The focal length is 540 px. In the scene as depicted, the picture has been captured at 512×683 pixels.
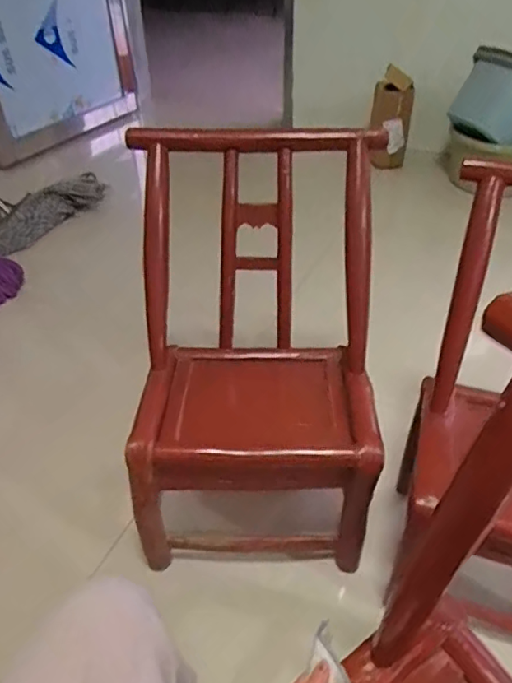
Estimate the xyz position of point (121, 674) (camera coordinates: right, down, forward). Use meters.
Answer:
(-0.110, 0.271, 0.438)

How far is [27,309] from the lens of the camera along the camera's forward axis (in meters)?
1.602

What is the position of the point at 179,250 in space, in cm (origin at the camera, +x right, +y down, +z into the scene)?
(-19.8, -23.6, 139.6)

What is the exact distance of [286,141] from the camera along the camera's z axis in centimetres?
83.4

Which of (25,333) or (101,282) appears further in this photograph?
(101,282)

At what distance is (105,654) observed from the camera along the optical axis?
0.435m

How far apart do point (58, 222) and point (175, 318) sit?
2.435 ft

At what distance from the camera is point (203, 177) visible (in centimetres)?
130.6

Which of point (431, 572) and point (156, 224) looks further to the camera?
point (156, 224)

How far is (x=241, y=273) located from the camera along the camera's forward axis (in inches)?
35.98

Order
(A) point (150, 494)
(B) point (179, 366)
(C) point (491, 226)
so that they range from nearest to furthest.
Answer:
1. (C) point (491, 226)
2. (A) point (150, 494)
3. (B) point (179, 366)

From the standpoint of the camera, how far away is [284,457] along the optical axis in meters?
0.776

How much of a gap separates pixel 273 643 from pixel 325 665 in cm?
38.5

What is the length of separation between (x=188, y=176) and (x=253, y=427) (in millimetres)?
659

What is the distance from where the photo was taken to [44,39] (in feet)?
7.842

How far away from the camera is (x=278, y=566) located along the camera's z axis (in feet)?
3.086

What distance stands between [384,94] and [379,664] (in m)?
2.090

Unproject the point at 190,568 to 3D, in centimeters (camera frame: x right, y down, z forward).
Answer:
(-11.8, 41.1, 97.3)

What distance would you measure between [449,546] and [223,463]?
43.5cm

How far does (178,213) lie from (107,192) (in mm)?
832

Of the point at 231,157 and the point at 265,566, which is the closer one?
the point at 231,157

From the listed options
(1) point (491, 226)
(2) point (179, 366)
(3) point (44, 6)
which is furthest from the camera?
(3) point (44, 6)

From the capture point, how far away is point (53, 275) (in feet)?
5.552
